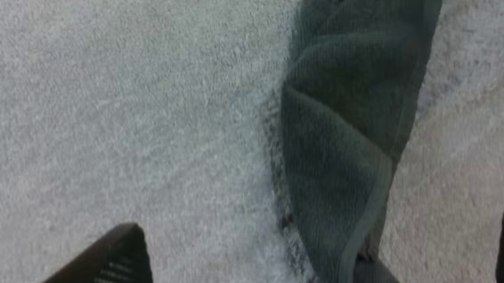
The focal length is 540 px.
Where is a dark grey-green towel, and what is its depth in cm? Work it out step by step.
Position in the image: (351, 87)
Endpoints: (281, 118), (411, 127)
Apparent size = sqrt((411 - 281)^2 + (127 - 118)^2) = 130 px
Real size: about 9.1 cm
Distance = focal length * real size / apparent size = 540 * 9.1 / 130 = 37.8 cm
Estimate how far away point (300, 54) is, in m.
0.391
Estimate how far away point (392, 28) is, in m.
0.391
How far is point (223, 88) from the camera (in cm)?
38.6
